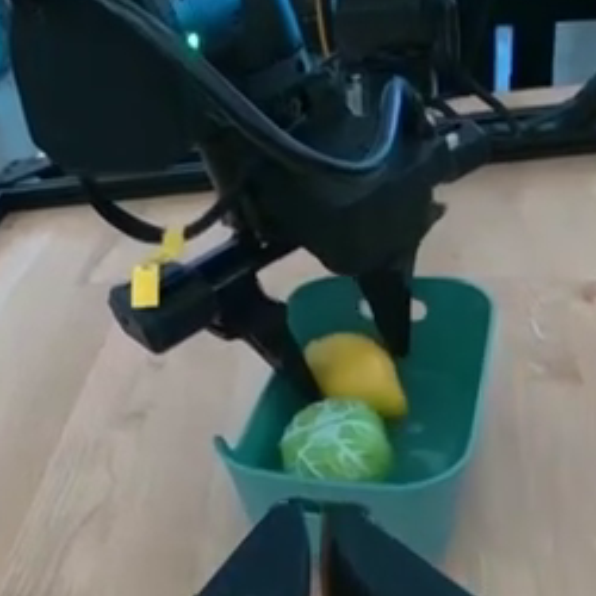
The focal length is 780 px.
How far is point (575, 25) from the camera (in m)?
0.953
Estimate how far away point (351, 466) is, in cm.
32.2
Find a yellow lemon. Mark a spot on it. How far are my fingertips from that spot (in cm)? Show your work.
Where the fingertips would meet: pixel (318, 548), depth ~ 11.0 cm
Yellow lemon: pixel (349, 361), depth ~ 36.8 cm
Forward = object depth - fingertip depth = 36.8 - 11.0 = 25.8 cm
Right of the fingertips ~ 3.9 cm
Down from the fingertips ~ -4.4 cm
Distance = sqrt(forward**2 + right**2 + down**2) = sqrt(25.8**2 + 3.9**2 + (-4.4)**2) = 26.5 cm
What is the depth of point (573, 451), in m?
0.362
